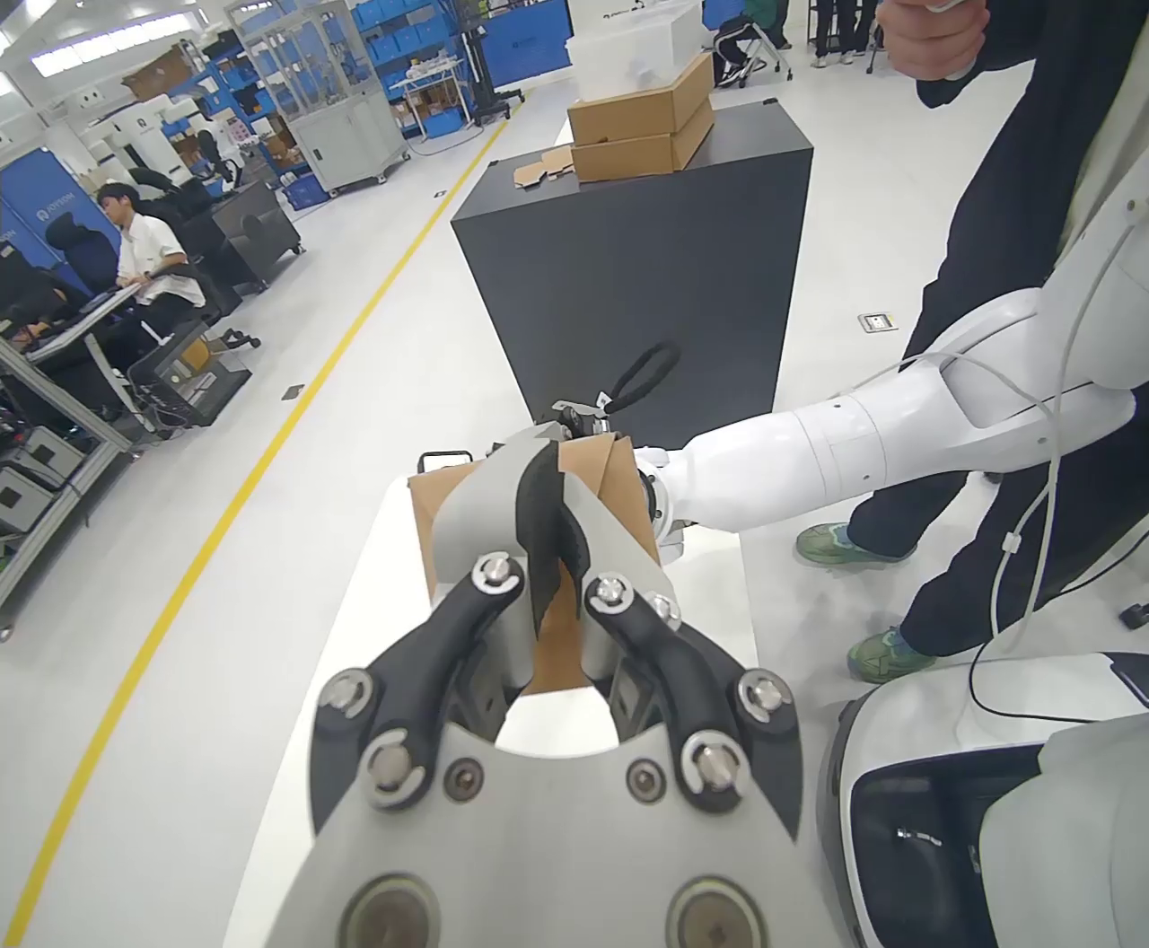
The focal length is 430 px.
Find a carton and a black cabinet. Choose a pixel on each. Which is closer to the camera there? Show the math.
Carton: pixel (618, 491), depth: about 13.7 cm
Black cabinet: pixel (648, 268), depth: about 96.7 cm
Depths: 13.7 < 96.7
Closer: carton
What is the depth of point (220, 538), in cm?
184.9
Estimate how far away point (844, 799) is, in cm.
68.8
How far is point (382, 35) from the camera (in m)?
4.553
